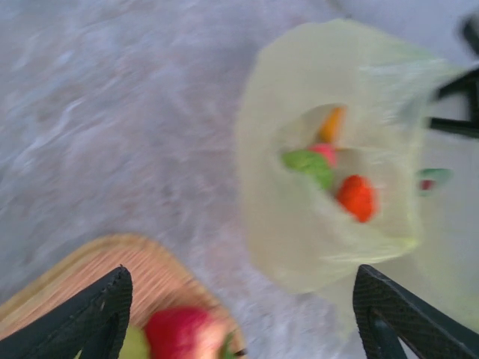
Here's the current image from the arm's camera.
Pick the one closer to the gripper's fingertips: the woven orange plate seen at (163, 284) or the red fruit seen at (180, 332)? The red fruit
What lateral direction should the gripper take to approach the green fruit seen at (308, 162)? Right
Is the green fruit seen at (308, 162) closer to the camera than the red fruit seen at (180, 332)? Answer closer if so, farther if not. Farther
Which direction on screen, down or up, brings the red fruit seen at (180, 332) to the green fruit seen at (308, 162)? Up
